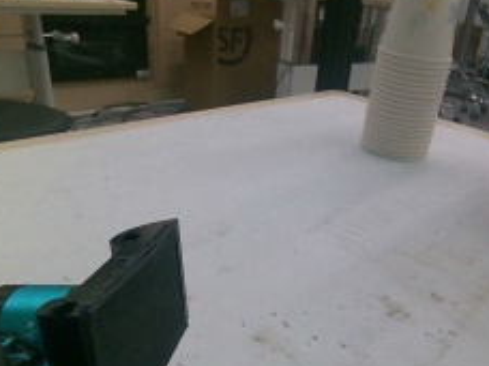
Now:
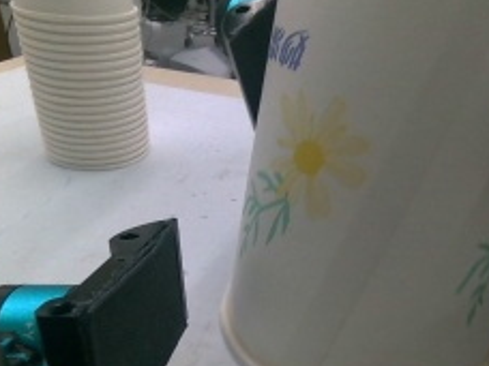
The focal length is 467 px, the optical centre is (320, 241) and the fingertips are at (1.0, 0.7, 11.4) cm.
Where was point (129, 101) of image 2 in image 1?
[430, 117]
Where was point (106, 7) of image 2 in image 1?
[437, 54]
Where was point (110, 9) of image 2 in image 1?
[439, 55]
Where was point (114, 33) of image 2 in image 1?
[435, 71]
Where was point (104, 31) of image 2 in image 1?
[430, 68]
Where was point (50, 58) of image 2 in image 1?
[392, 81]
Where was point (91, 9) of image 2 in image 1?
[428, 54]
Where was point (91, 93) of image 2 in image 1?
[410, 107]
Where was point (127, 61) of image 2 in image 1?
[437, 90]
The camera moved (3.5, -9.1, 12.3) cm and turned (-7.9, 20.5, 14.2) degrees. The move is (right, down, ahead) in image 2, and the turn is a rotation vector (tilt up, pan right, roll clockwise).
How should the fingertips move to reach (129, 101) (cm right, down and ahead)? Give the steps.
Same point in image 1: (430, 117)
Lens distortion: small
With the camera's turn undone = (430, 117) rotated by (7.9, -20.5, -14.2) degrees = (220, 43)
Shift in x = 220 - 129 = 91 px
Pixels from centre = 220 - 320 = -100 px
Depth = (focal length * move right - pixels from centre * move ahead) / shift = (467 * 3.5 - (-100) * 12.3) / 91 = (1634.5 - (-1230)) / 91 = 2864.5 / 91 = 31.5 cm
Right of the camera = (x - centre x) * depth / focal length = (129 - 320) * 31.5 / 467 = -12.9 cm
Down from the camera = (y - centre y) * depth / focal length = (101 - 241) * 31.5 / 467 = -9.4 cm
From the fingertips = (right, down, depth) - fingertips = (-12.9, -9.4, 31.5) - (1.0, 0.7, 11.4) = (-13.9, -10.1, 20.1) cm
Between the fingers? no
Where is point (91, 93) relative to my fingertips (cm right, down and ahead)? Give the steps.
Same point in image 1: (410, 107)
Lens distortion: small
With the camera's turn undone = (410, 107) rotated by (7.9, -20.5, -14.2) degrees = (196, 34)
Shift in x = 196 - 91 = 105 px
Pixels from centre = 196 - 320 = -124 px
Depth = (focal length * move right - pixels from centre * move ahead) / shift = (467 * 3.5 - (-124) * 12.3) / 105 = (1634.5 - (-1525.2)) / 105 = 3159.7 / 105 = 30.1 cm
Right of the camera ≈ -14.9 cm
Down from the camera ≈ -9.7 cm
From the fingertips = (right, down, depth) - fingertips = (-14.9, -9.7, 30.1) - (1.0, 0.7, 11.4) = (-15.9, -10.4, 18.7) cm
Between the fingers? no
